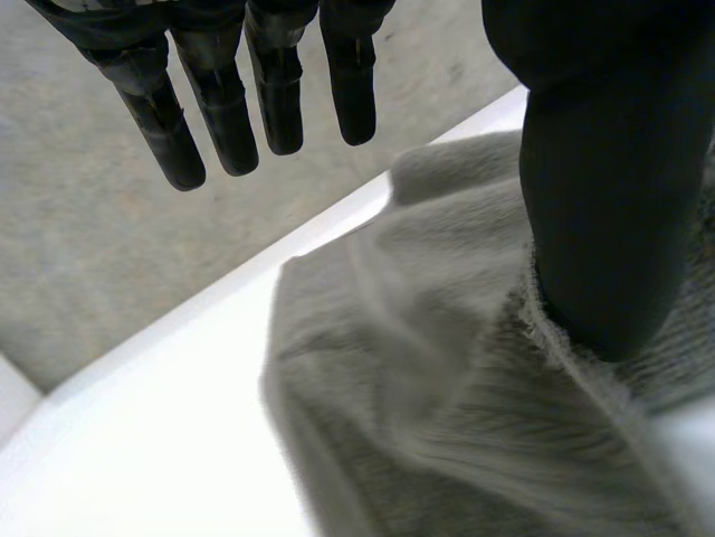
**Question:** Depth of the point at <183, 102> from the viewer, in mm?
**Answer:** It's roughly 592 mm from the lens.

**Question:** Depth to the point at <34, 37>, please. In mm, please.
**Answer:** Approximately 535 mm.

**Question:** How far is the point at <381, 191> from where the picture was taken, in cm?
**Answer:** Around 59.1 cm.

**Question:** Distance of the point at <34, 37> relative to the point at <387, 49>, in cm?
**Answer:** Straight line: 45.9 cm.

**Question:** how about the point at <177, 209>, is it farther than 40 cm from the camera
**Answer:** Yes.

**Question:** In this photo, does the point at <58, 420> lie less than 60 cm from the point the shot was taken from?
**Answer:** Yes.

